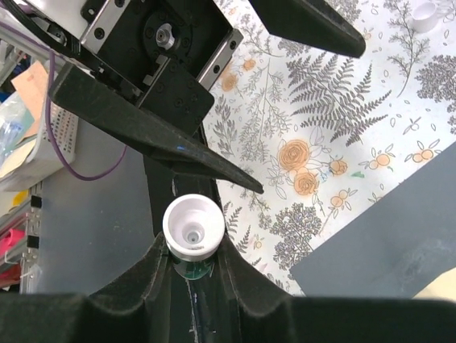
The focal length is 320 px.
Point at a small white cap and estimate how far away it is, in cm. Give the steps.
Pixel: (193, 222)
Opposite edges: (193, 194), (193, 261)
Span in the image = 261 − 194 = 67 px
Physical span ≈ 2.2 cm
Distance from the camera = focal length × physical span ÷ span in the image = 320 × 2.2 ÷ 67 = 10.5 cm
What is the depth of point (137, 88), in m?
0.199
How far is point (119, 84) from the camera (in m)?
0.198
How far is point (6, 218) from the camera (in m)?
0.855
